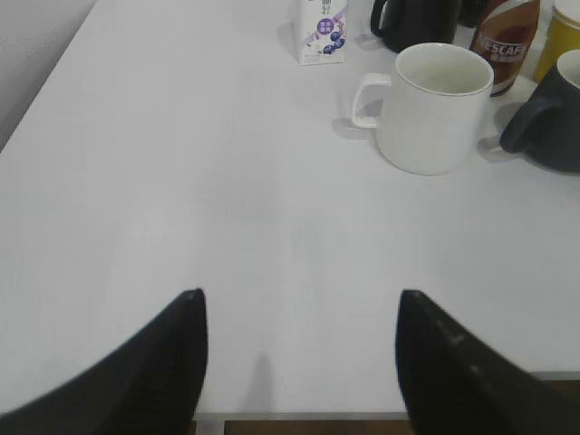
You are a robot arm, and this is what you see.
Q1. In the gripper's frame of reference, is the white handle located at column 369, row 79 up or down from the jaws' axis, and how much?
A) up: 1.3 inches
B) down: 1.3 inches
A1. A

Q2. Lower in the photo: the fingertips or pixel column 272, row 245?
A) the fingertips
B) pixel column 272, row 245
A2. A

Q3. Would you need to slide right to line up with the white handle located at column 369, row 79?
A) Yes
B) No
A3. A

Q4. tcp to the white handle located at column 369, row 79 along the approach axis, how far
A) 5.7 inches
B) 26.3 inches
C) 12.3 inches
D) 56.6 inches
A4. C

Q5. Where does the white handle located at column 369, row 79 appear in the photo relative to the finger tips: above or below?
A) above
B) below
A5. A

